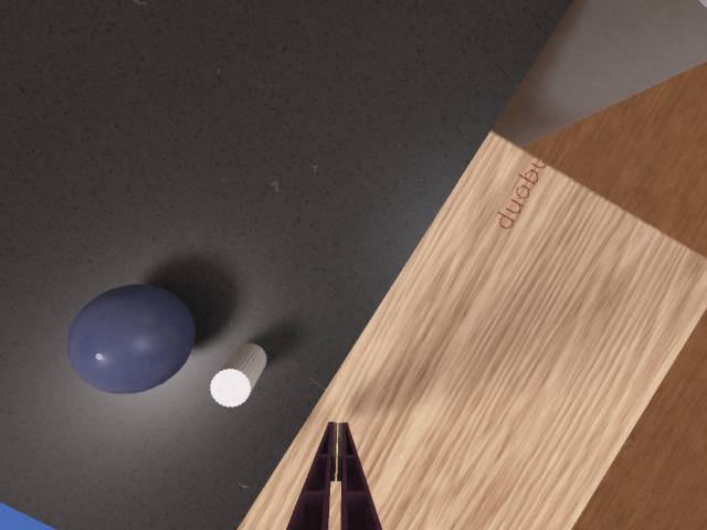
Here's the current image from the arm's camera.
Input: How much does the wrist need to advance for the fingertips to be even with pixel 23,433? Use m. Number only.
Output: 0.010
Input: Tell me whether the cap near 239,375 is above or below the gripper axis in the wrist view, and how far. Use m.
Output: up by 0.037
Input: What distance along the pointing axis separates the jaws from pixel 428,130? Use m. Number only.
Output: 0.015
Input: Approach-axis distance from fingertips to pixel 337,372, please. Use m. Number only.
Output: 0.016
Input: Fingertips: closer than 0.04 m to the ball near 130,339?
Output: Nope
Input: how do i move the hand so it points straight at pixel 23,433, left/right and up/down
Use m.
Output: left by 0.154, down by 0.004
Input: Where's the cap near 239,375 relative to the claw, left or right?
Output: left
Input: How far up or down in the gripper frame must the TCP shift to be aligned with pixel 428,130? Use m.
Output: up by 0.143
